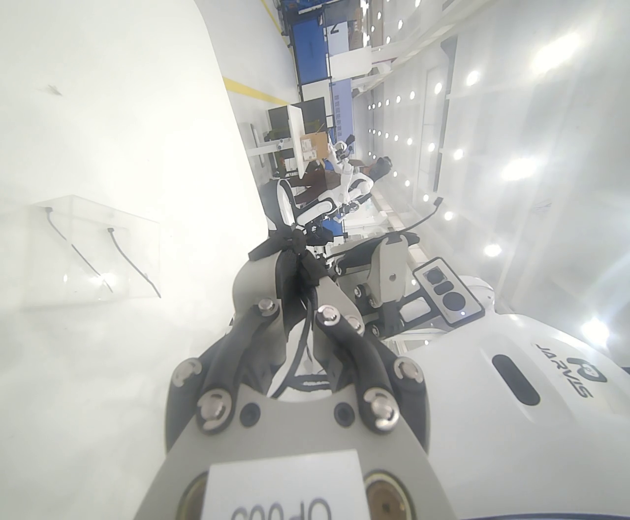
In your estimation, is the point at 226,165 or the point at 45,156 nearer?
the point at 45,156

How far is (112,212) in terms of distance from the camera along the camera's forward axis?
261mm

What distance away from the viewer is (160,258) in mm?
320

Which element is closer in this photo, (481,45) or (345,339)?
(345,339)

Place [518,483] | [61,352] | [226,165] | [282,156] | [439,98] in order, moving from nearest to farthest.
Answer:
[61,352], [518,483], [226,165], [282,156], [439,98]

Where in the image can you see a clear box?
[54,276]

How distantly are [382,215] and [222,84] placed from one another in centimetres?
630.4

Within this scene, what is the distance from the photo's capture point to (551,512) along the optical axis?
0.779ft

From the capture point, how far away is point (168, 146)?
36.4cm

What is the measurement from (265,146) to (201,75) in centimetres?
168.3

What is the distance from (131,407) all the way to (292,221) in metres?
2.31

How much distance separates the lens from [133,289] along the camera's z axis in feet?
0.90

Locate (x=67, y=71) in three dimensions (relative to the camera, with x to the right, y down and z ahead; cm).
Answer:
(-24.8, -19.7, 23.0)

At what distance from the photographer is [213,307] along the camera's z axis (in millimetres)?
429

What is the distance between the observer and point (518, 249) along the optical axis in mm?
3602

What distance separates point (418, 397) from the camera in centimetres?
6.8

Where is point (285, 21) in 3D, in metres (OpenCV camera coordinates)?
(-0.380, -5.063, 4.696)

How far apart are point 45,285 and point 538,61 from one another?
5.08 meters
